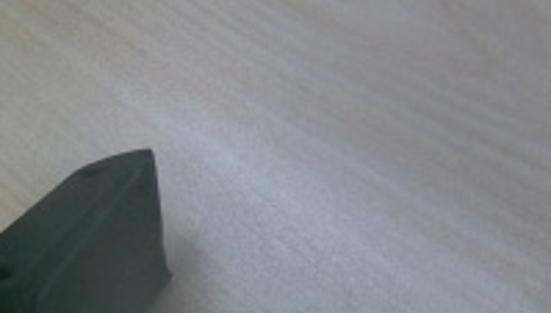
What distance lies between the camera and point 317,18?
0.126 m

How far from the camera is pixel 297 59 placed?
0.400 feet

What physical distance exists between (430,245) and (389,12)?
0.051 meters

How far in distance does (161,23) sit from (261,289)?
2.42 inches

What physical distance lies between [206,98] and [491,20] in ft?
0.200

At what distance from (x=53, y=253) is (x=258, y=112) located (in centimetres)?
5.9

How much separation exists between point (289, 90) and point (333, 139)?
1.4cm

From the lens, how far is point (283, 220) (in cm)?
10.7

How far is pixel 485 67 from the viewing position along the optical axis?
0.116 meters

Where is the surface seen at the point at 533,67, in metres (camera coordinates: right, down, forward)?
(0.052, -0.018, 0.115)

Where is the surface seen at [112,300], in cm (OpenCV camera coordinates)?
(-1.9, 1.7, 7.6)

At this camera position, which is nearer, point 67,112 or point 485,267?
point 485,267

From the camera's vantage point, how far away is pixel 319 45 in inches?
4.84

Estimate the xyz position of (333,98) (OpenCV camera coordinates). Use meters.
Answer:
(0.012, -0.011, 0.117)

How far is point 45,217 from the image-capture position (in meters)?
0.072

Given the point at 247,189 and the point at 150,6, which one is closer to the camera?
the point at 247,189

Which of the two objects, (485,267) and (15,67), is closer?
(485,267)

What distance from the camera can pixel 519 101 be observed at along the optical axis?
0.367 feet

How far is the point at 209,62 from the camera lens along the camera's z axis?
0.124 m

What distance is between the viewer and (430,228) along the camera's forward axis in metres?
0.103
